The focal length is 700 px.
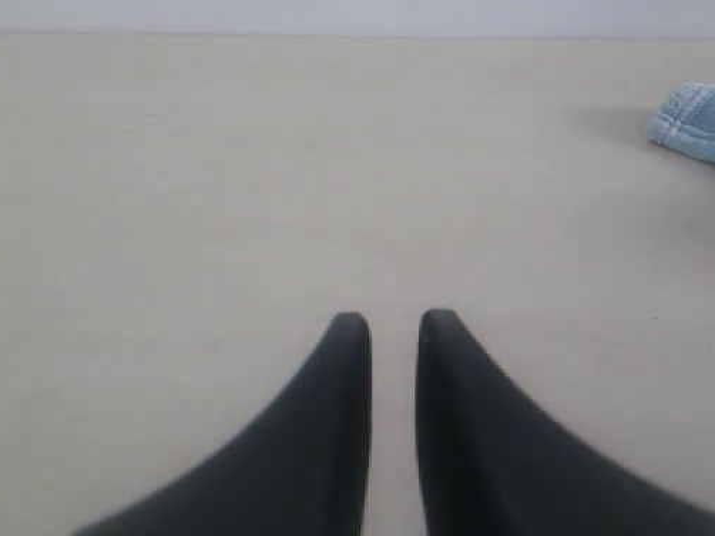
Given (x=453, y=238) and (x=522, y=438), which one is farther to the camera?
(x=453, y=238)

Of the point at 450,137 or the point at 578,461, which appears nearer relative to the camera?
the point at 578,461

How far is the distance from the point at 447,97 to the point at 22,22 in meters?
0.417

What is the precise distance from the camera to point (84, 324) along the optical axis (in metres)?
0.376

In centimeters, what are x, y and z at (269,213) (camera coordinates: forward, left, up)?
(44.2, 5.5, 3.5)

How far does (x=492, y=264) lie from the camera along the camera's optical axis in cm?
39.7

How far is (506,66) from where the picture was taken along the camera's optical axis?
593 mm

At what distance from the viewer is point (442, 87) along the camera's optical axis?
0.566 metres

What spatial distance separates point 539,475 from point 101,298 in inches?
14.06

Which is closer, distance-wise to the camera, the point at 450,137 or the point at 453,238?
the point at 453,238

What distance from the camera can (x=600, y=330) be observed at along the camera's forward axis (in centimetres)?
35.7

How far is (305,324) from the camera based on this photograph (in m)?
0.368

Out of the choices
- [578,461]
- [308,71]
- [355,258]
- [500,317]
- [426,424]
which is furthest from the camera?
[308,71]

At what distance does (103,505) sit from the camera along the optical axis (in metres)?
0.299

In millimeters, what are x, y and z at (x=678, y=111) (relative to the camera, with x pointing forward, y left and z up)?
(481, -227, 110)

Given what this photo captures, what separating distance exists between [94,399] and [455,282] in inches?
7.41

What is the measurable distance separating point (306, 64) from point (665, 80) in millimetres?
305

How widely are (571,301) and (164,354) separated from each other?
0.211 meters

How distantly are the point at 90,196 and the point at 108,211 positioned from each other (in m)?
0.025

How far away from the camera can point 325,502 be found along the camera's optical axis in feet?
0.207

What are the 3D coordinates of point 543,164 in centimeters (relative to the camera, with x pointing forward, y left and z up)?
(47.3, -12.8, 7.1)

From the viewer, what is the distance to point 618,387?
12.97 inches

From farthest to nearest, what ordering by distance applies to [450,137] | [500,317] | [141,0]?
1. [141,0]
2. [450,137]
3. [500,317]
